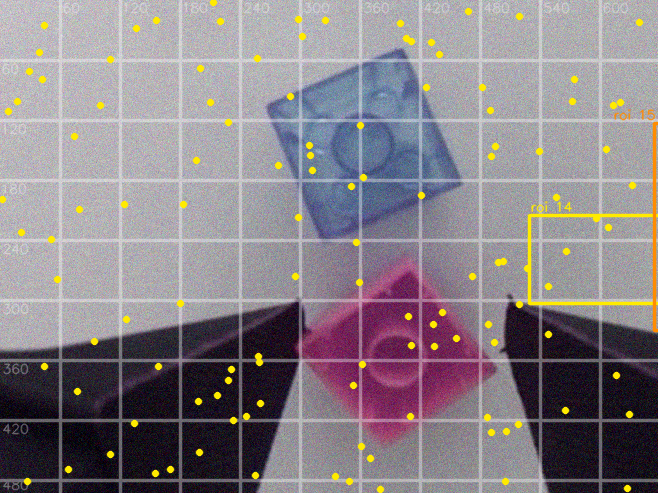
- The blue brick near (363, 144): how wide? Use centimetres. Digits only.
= 3.1
